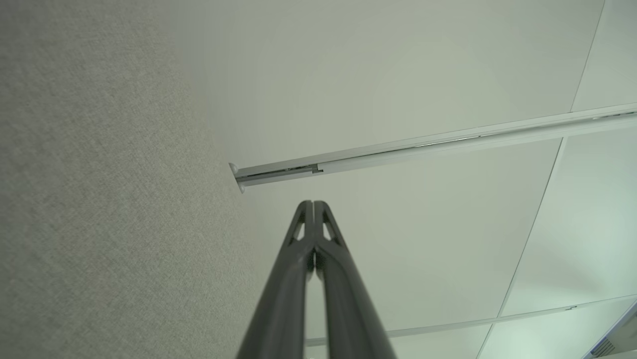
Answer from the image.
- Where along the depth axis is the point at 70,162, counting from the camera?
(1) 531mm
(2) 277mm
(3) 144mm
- (3) 144mm
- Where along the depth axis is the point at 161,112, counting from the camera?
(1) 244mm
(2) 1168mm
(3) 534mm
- (1) 244mm
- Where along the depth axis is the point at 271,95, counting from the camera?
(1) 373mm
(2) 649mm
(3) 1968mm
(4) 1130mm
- (2) 649mm
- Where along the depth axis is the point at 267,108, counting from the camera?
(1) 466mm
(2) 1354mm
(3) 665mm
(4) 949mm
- (3) 665mm
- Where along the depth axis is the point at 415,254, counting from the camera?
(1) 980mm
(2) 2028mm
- (1) 980mm
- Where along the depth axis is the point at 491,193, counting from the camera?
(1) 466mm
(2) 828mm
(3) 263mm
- (2) 828mm
